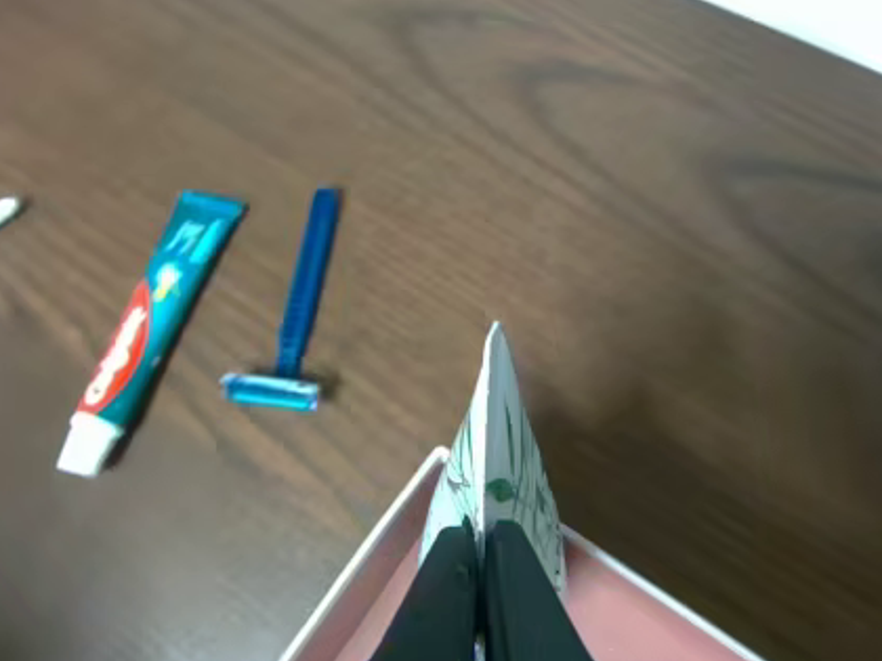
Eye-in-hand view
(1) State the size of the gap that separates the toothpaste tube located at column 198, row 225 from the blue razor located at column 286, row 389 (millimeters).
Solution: 32
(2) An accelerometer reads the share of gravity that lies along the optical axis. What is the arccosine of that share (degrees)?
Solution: 20
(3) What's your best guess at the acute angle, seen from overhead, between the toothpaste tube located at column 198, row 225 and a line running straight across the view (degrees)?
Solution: 72
